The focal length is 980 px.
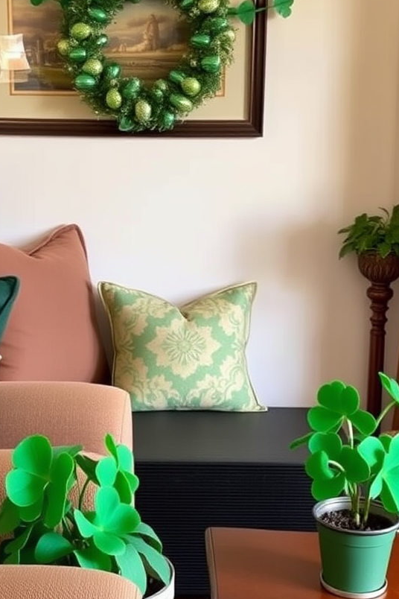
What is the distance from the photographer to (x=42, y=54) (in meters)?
2.98

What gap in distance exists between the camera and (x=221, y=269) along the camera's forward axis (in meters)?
3.15

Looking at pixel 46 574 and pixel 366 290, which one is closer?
pixel 46 574

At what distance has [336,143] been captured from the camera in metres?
3.09

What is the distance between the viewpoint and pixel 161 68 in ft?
9.75

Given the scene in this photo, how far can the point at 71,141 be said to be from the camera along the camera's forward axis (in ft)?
9.96

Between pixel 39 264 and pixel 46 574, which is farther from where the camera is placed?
pixel 39 264

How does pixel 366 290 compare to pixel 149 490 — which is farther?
pixel 366 290

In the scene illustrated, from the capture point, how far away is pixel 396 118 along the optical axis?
10.1 ft

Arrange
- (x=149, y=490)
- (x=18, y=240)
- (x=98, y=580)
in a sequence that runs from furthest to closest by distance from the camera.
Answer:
(x=18, y=240)
(x=149, y=490)
(x=98, y=580)

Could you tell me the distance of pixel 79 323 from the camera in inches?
117

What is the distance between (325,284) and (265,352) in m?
0.29

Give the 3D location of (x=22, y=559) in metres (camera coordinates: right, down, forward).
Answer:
(-0.31, 0.45, 1.70)

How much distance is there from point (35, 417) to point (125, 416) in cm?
21

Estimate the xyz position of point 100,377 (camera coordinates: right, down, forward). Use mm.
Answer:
(-310, 245, 3065)

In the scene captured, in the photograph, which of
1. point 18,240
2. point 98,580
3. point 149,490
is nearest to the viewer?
point 98,580

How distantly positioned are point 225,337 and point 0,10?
1199 millimetres

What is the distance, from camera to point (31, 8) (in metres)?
2.95

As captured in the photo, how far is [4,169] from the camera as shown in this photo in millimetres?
3055

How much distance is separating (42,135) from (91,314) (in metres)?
0.58

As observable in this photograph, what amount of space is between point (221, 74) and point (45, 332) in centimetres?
94

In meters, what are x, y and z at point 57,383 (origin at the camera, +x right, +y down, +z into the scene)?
(-0.34, 0.20, 2.33)

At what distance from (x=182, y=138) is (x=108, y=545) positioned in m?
1.67
